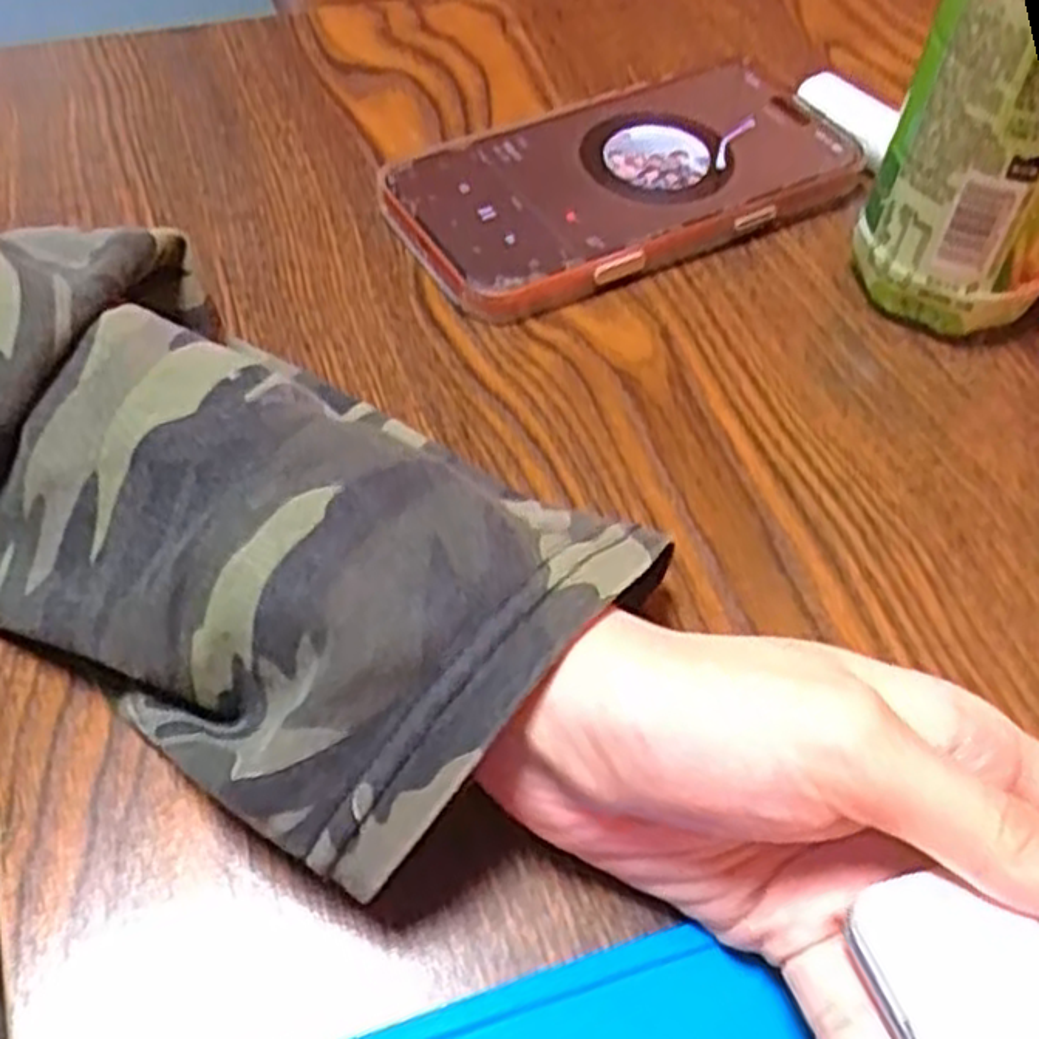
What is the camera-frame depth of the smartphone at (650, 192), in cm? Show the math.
Edges: (416, 260), (829, 122)
Actual span across the view ≈ 15.3 cm
Apparent span = √((829 - 416)² + (260 - 122)²) = 435 px
Focal length ≈ 1090 px
Depth = focal length · actual span / apparent span = 1090 · 15.3 / 435 = 38.3 cm
